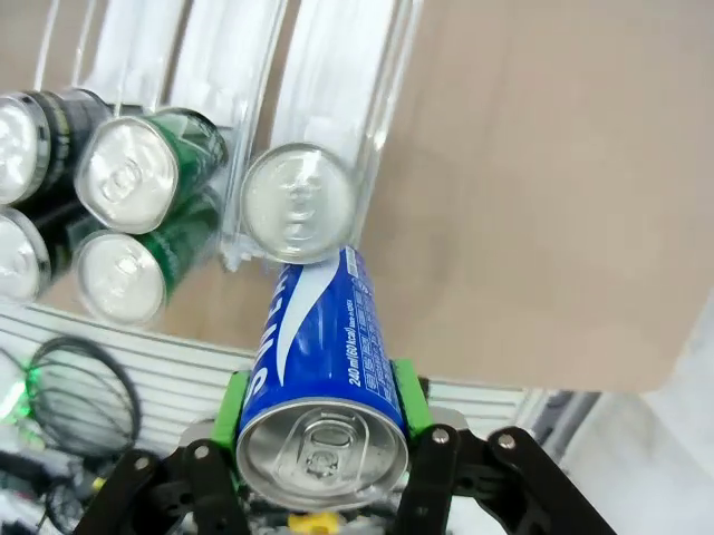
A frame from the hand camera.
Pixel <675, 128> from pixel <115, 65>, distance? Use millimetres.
511 mm.
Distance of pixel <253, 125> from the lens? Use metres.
0.271 m.
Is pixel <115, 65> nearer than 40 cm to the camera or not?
Yes.
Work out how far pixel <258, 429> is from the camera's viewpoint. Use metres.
0.103 m.
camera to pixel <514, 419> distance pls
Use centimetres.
62.0 cm.
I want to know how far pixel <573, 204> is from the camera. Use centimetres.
32.6 cm.
